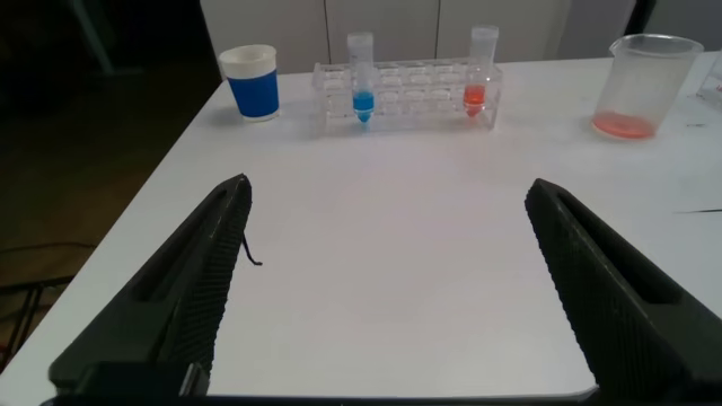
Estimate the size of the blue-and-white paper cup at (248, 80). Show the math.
Physical size ~ 10.9 cm
Endpoints: (247, 45), (251, 120)
Size in pixels = sqrt((251 - 247)**2 + (120 - 45)**2) = 75 px
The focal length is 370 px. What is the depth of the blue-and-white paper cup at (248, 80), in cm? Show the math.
Distance from the camera = focal length * physical size / size in pixels = 370 * 10.9 / 75 = 53.8 cm
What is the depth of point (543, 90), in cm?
57.1
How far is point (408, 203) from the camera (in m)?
0.38
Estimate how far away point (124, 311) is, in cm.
7.0
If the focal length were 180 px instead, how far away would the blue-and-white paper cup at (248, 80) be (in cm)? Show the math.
Distance from the camera = focal length * physical size / size in pixels = 180 * 10.9 / 75 = 26.2 cm
